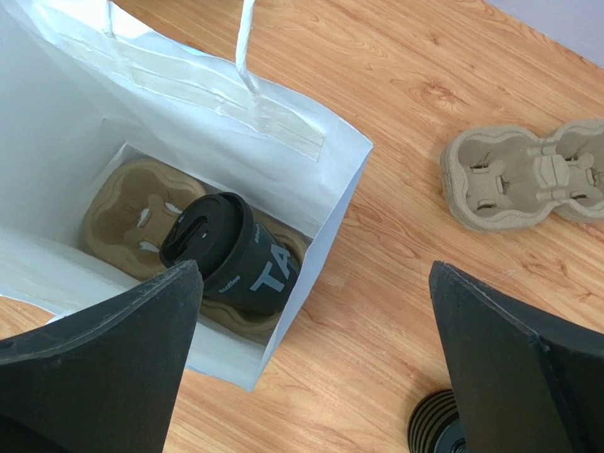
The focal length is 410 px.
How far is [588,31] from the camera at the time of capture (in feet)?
1.54

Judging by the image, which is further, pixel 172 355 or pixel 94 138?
pixel 94 138

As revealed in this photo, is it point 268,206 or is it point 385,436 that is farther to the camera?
point 385,436

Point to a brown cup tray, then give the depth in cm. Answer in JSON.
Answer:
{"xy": [129, 215], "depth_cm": 41.5}

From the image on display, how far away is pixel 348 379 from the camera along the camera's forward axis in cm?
40.8

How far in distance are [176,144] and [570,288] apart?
43.6 centimetres

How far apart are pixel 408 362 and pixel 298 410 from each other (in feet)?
0.40

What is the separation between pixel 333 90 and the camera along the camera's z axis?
473 mm

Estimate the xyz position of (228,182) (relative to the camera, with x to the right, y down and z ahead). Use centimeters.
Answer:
(-6.4, -3.9, 36.2)

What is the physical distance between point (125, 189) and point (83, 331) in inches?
13.60

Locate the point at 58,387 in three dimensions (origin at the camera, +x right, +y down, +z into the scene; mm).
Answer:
(-42, 27, 70)

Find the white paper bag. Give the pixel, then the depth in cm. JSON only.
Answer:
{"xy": [43, 104], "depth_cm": 27.3}

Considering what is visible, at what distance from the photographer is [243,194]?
1.235ft

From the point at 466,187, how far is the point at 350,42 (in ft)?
0.76

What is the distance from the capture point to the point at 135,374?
9.8 centimetres

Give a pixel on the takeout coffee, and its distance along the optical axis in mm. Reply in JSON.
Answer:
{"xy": [227, 250], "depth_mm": 310}

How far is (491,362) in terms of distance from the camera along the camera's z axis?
95 millimetres

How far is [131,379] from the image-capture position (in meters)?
0.10

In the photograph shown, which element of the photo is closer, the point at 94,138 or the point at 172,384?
the point at 172,384

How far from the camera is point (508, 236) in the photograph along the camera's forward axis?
1.465ft
